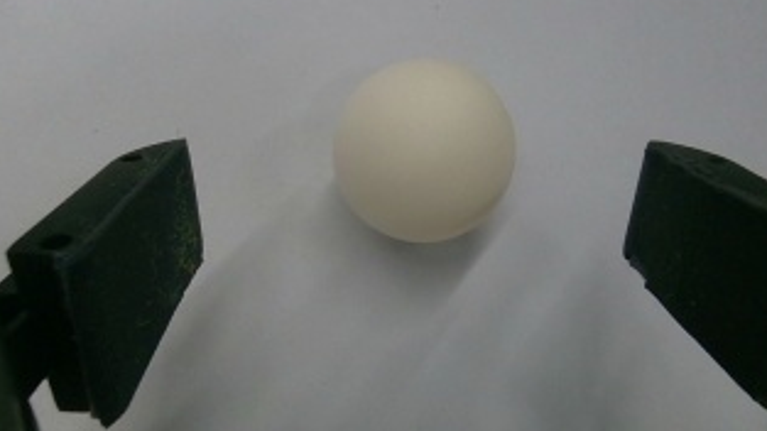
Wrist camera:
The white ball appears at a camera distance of 10.1 cm.
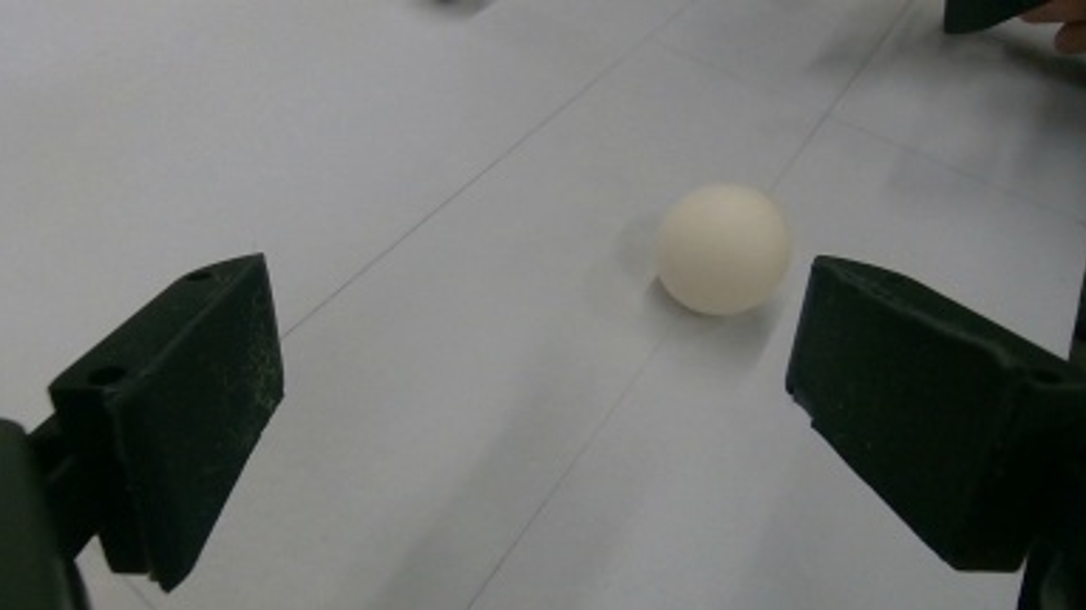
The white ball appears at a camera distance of 17.5 cm.
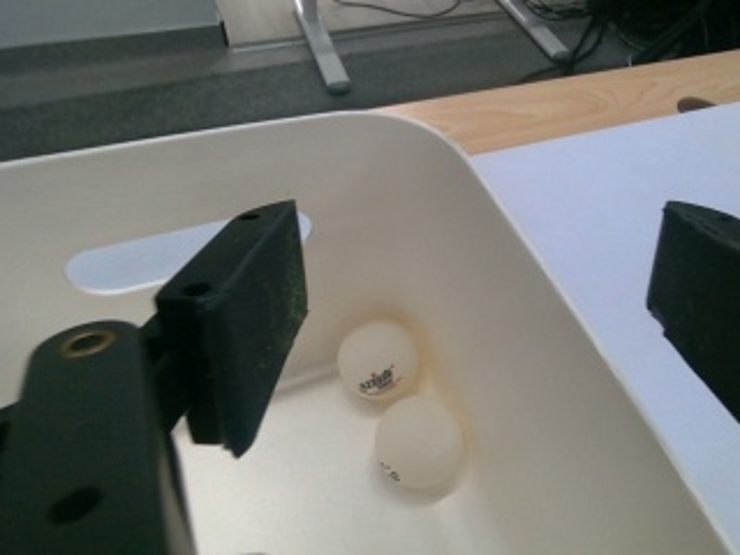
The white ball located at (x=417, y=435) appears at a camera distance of 24.0 cm.
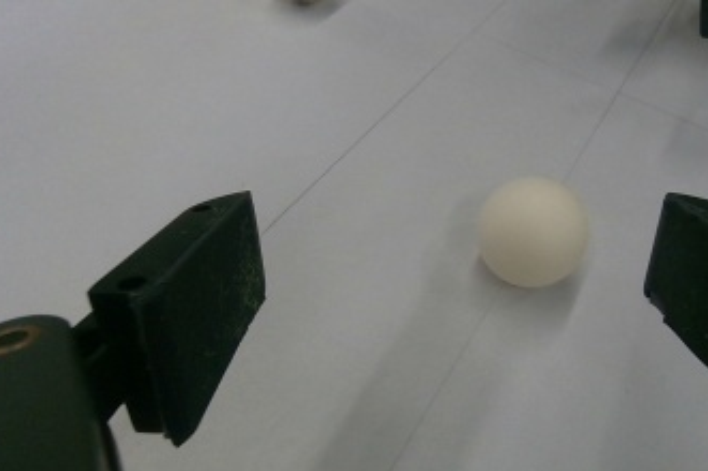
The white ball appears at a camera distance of 15.5 cm.
